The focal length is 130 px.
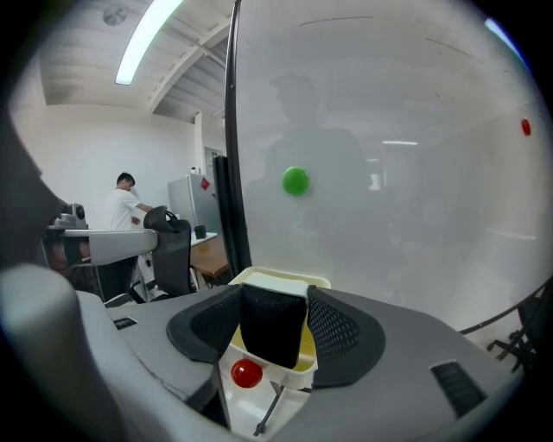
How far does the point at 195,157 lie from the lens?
232.7 centimetres

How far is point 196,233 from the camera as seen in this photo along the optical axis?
4.105 feet

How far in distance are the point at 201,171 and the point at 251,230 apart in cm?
275.8

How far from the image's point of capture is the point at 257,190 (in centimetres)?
17.7

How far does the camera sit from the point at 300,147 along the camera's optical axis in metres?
0.143

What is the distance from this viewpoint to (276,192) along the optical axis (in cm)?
16.8

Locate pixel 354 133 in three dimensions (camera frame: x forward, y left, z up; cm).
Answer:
(11.5, -8.6, 9.6)

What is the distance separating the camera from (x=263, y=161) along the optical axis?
6.52 inches

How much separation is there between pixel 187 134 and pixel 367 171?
3.283m

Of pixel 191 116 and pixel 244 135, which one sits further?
pixel 191 116

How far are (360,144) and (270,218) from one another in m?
0.142

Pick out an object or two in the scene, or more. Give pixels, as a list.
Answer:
- small pale yellow plastic box [301,278]
- black block-shaped eraser [273,332]

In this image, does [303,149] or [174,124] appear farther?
[174,124]

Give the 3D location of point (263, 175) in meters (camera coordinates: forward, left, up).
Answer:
(0.169, 0.016, 0.061)

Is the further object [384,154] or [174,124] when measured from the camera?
[174,124]

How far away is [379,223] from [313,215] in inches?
3.10

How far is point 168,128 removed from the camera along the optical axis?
5.730 feet

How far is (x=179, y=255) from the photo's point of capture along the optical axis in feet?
2.282
